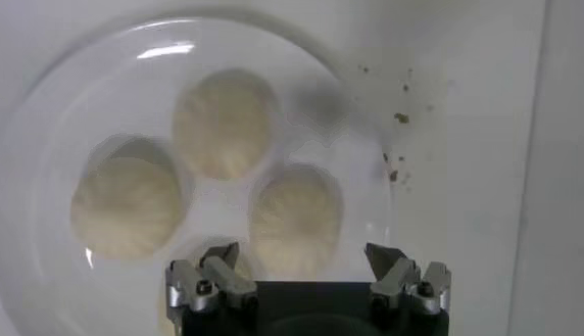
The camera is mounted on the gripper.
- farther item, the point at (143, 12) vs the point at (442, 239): the point at (442, 239)
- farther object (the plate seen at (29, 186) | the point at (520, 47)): the point at (520, 47)
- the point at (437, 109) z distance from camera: 334 millimeters
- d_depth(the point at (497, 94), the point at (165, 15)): 67 millimeters
